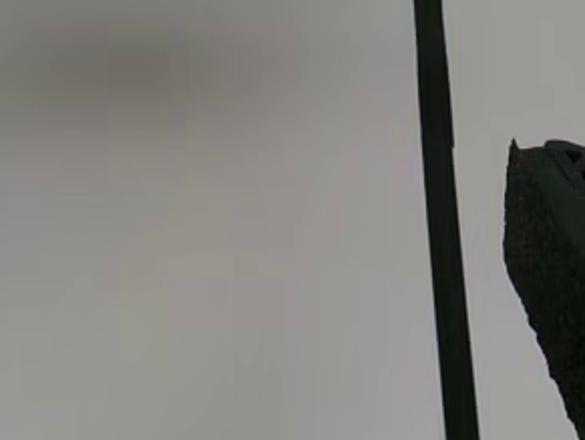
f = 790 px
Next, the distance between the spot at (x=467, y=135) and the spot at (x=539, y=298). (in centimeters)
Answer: 38.1 cm
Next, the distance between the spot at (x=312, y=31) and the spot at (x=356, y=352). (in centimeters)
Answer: 19.9 cm
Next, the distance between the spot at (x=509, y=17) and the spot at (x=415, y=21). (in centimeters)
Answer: 6.3 cm
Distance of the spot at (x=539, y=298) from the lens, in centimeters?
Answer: 10.4 cm
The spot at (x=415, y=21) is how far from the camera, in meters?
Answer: 0.496 m
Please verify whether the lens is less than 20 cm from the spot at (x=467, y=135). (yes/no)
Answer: No
